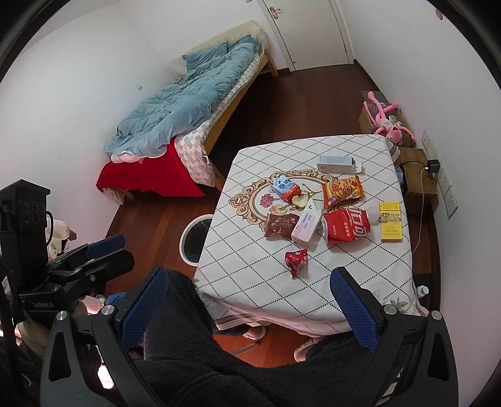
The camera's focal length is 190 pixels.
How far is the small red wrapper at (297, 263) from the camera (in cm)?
42.8
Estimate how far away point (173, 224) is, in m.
1.393
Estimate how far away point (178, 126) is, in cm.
93.7
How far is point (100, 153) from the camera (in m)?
1.634
